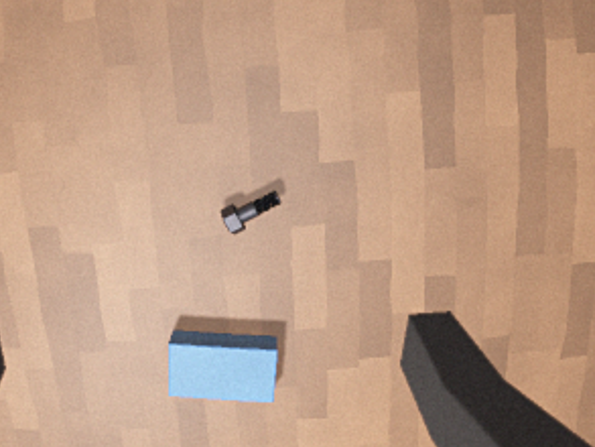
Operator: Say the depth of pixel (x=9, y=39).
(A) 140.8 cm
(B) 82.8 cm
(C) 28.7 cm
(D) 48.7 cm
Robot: C
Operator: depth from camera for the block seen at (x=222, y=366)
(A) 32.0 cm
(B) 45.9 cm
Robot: A
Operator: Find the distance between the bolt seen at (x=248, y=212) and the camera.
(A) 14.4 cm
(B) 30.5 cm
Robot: B
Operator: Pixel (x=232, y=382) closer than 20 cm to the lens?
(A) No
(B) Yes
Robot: A
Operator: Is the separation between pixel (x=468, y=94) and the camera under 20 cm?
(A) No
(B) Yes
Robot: A
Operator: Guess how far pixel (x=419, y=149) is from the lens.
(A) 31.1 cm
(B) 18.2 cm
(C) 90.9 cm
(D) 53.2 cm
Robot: A
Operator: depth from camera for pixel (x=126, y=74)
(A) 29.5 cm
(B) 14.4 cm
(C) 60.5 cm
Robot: A
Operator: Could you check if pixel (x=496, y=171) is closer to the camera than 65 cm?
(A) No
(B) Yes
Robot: B
